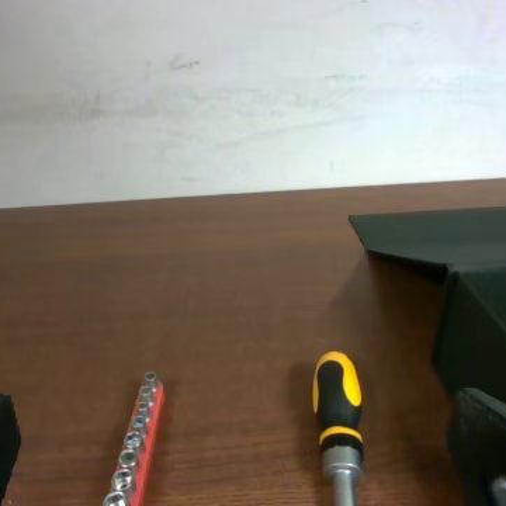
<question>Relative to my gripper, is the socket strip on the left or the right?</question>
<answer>left</answer>
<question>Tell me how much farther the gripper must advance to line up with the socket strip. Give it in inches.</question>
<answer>4.3</answer>
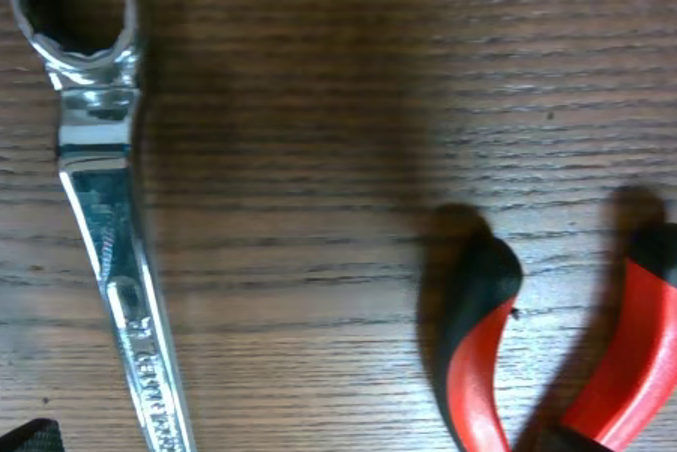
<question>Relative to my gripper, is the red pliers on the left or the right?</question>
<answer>right</answer>
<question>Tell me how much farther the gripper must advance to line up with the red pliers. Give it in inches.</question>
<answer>0.4</answer>
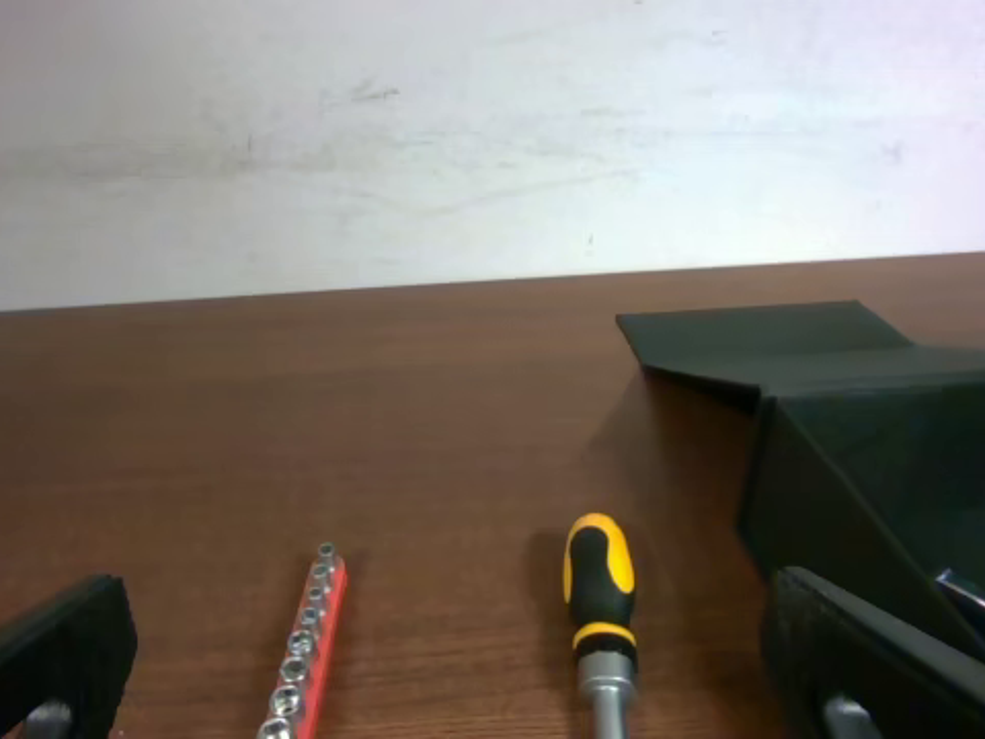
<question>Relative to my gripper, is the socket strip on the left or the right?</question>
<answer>left</answer>
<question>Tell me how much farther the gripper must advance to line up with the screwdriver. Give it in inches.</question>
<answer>6.0</answer>
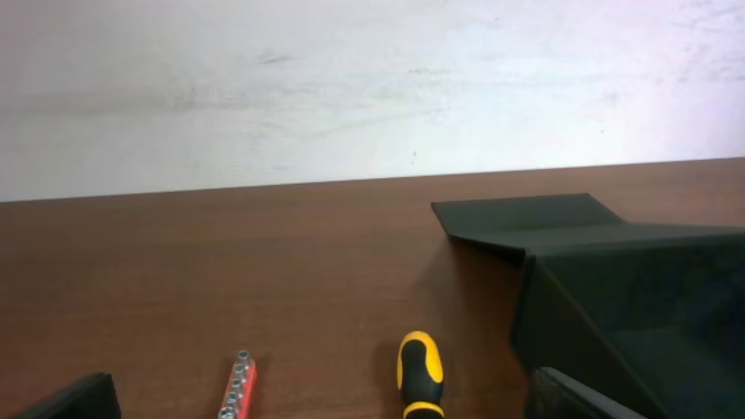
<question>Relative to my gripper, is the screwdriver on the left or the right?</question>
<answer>right</answer>
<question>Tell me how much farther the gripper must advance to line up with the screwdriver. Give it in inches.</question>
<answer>6.0</answer>
